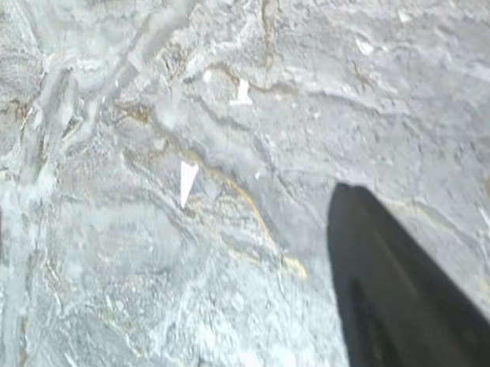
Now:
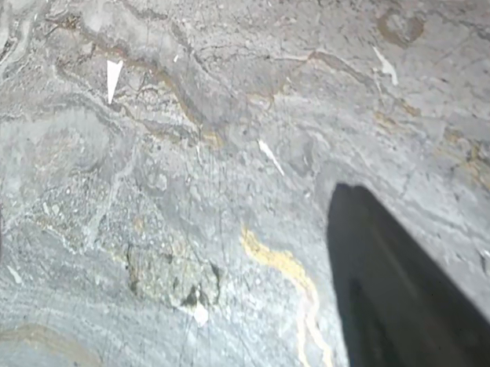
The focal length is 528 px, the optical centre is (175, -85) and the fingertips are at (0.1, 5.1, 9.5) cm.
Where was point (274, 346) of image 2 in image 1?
out of view
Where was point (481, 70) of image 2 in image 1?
out of view
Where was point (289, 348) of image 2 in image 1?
out of view
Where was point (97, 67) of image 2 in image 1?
[170, 166]
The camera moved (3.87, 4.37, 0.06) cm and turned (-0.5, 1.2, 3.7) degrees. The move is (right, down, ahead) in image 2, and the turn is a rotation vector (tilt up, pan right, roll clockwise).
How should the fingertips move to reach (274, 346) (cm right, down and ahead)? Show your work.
In image 1: out of view, so can't triangulate
Depth by eye: about 19.1 cm
Right of the camera: about 3.6 cm
Down from the camera: about 14.6 cm
From the fingertips = (right, down, depth) - fingertips = (3.6, 14.6, 19.1) - (0.1, 5.1, 9.5) = (3.5, 9.5, 9.6) cm
Between the fingers? no
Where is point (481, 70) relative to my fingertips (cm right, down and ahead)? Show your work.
In image 1: out of view, so can't triangulate
Depth by eye: about 16.7 cm
Right of the camera: about 9.7 cm
Down from the camera: about 4.6 cm
From the fingertips = (right, down, depth) - fingertips = (9.7, 4.6, 16.7) - (0.1, 5.1, 9.5) = (9.6, -0.5, 7.2) cm
Between the fingers? no
